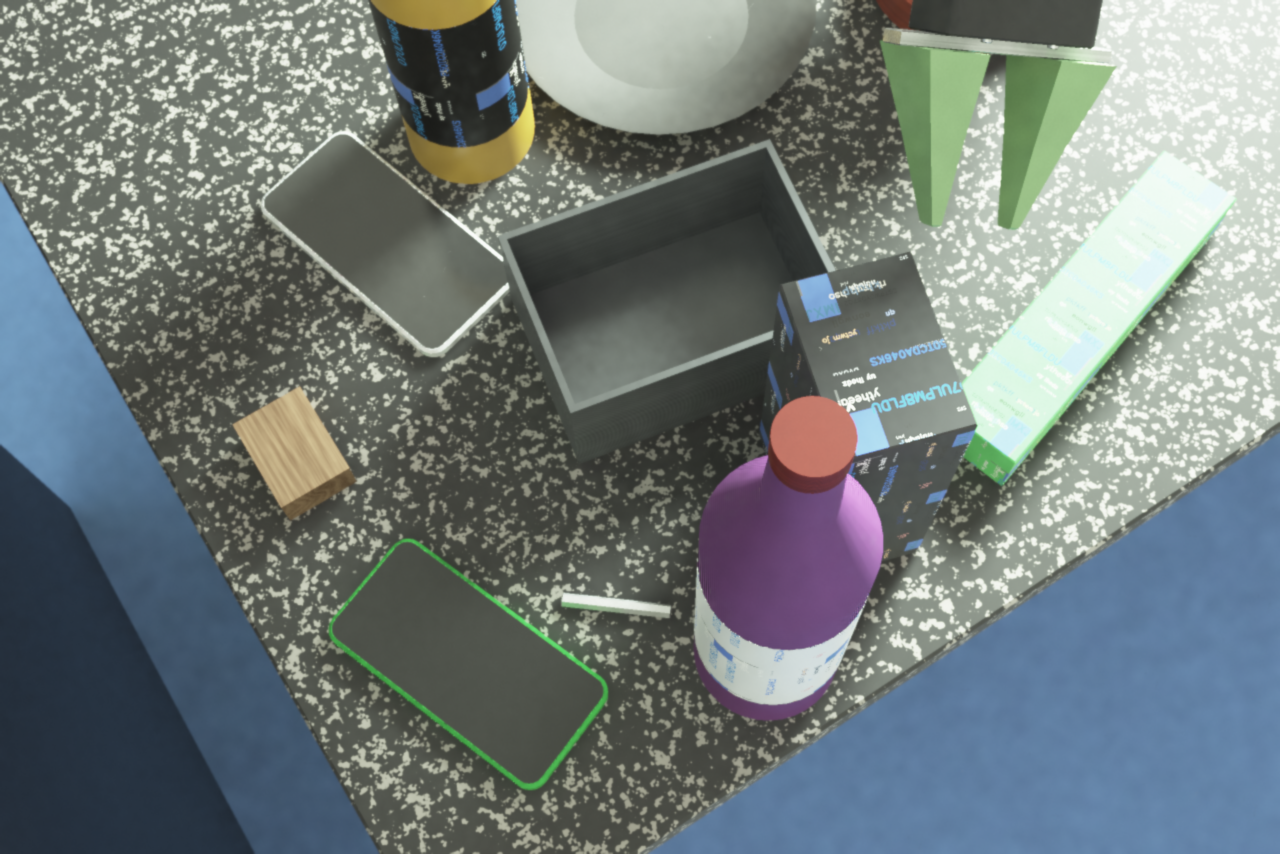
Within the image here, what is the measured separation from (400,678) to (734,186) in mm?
324

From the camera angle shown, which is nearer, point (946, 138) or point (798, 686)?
point (946, 138)

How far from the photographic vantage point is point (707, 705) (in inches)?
31.66

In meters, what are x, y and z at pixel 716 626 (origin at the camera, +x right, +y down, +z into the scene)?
(0.033, 0.087, 0.681)

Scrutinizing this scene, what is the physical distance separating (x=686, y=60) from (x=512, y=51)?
0.147m

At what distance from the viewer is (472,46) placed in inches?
31.67

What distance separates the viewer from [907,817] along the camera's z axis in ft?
5.515

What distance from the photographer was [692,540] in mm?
838

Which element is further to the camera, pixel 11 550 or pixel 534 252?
pixel 11 550

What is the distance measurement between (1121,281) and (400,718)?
0.452 meters

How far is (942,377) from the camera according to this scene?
673 millimetres

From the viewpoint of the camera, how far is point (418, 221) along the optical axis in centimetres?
90.5

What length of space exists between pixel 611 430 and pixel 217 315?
0.245m

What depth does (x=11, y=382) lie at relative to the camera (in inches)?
74.63

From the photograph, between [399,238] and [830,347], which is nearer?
[830,347]

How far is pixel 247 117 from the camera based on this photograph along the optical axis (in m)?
0.944

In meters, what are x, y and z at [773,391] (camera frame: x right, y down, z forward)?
(0.067, -0.018, 0.779)

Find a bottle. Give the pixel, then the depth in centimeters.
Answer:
(785, 566), 60.2 centimeters
